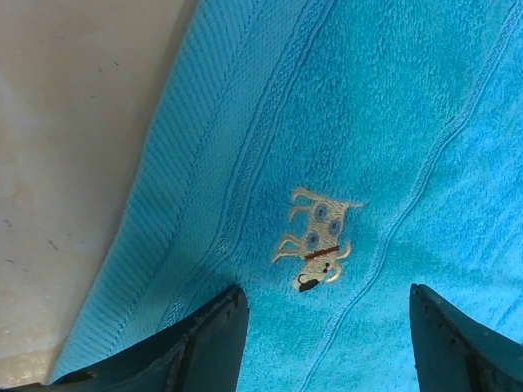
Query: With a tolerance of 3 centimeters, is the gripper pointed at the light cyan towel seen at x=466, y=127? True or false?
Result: false
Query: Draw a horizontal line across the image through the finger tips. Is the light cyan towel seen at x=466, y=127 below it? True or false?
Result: false
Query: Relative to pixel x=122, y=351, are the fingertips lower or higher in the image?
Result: higher
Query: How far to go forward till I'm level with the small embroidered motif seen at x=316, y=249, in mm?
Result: 18 millimeters
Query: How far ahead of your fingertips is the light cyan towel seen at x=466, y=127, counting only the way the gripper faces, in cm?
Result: 6.0 centimeters
